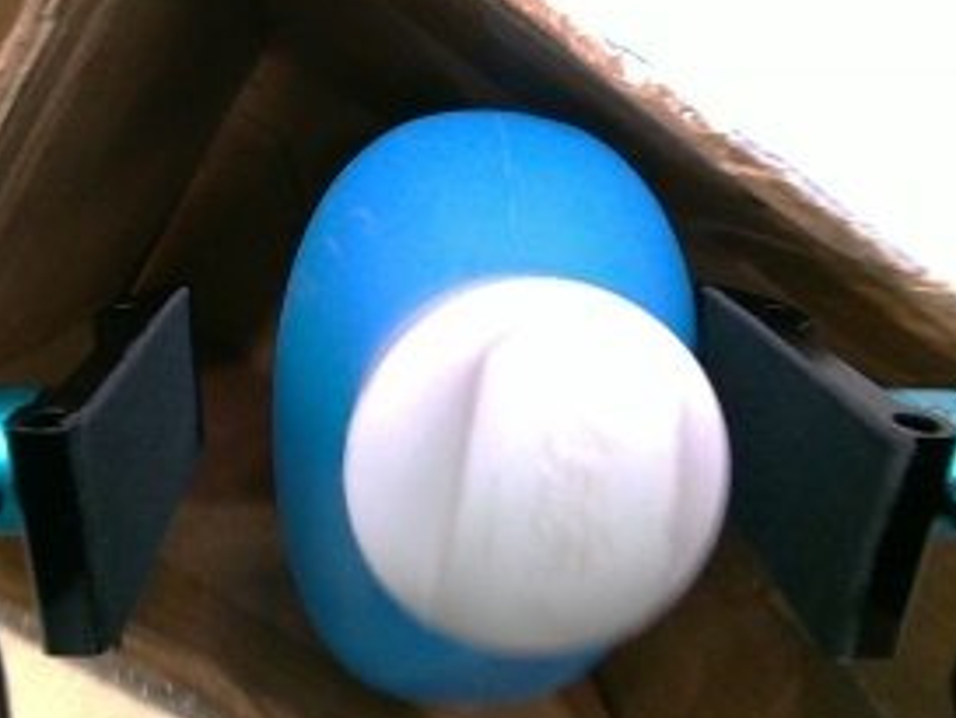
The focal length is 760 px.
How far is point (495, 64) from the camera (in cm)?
10.8
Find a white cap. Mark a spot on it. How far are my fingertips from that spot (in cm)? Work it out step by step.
Where the fingertips would meet: at (439, 369), depth ≈ 11.4 cm
White cap: at (537, 450), depth ≈ 5.9 cm
Forward = object depth - fingertip depth = 5.9 - 11.4 = -5.5 cm
Right of the fingertips ≈ 0.3 cm
Down from the fingertips ≈ 0.3 cm
Straight-line distance = √(forward² + right² + down²) = √((-5.5)² + 0.3² + 0.3²) = 5.5 cm
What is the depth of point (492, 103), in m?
0.130
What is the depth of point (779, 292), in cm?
9.9
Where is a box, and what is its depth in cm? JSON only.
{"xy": [12, 110], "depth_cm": 8.7}
